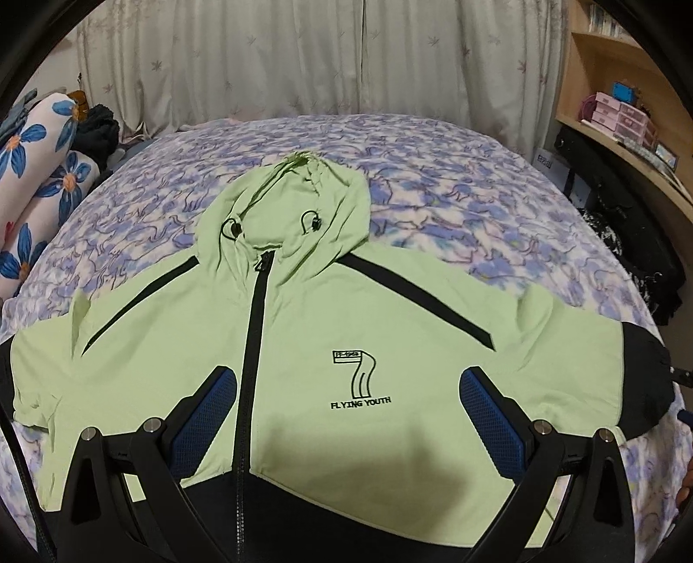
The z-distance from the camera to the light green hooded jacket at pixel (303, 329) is 259 mm.
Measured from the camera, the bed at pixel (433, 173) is 508 mm away.
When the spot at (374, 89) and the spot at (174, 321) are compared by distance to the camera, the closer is the spot at (174, 321).
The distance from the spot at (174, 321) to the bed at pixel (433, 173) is 540 mm.
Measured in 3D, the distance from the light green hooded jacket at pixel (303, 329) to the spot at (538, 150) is 1326 mm.
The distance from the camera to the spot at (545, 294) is 258 mm.
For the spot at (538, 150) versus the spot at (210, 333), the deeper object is the spot at (538, 150).
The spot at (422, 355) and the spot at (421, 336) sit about 21 mm from each other.
